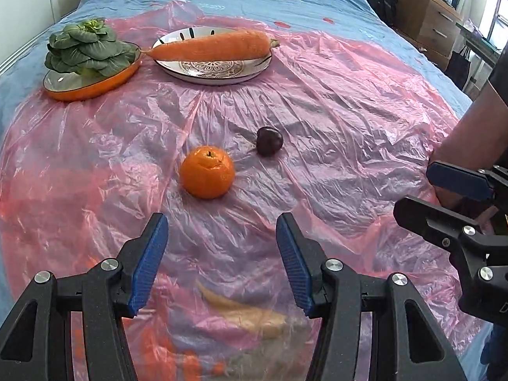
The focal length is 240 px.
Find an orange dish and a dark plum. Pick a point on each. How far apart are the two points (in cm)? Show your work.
Orange dish: at (89, 87), depth ≈ 27.5 cm
Dark plum: at (269, 141), depth ≈ 22.8 cm
Gap in the image plane ≈ 23.3 cm
Depth gap = 27.5 − 22.8 = 4.7 cm
Straight-line distance = √(gap in the image plane² + depth gap²) = √(23.3² + 4.7²) = 23.8 cm
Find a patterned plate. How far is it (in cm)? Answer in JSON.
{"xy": [214, 73], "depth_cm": 31.5}
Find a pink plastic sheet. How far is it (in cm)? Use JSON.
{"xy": [335, 126], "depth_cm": 25.4}
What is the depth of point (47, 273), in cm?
6.3
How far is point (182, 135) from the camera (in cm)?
23.9
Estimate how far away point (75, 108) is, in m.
0.261
